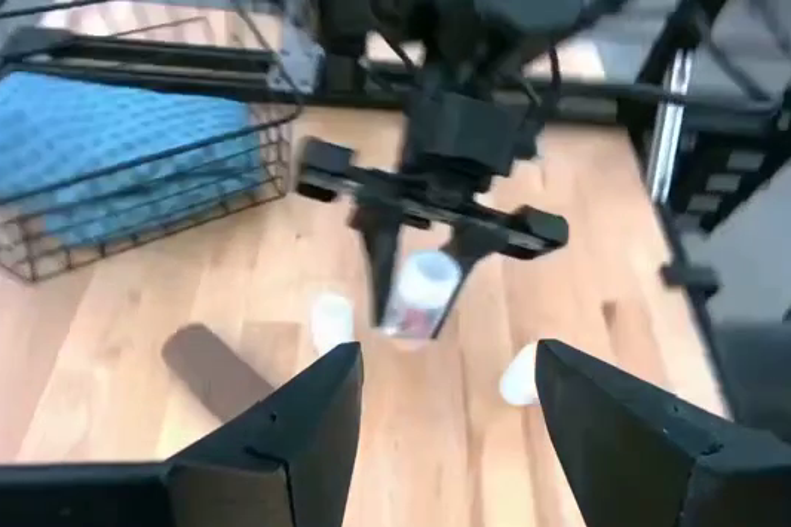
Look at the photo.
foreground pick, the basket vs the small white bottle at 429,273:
small white bottle
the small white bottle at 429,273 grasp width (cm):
3.2
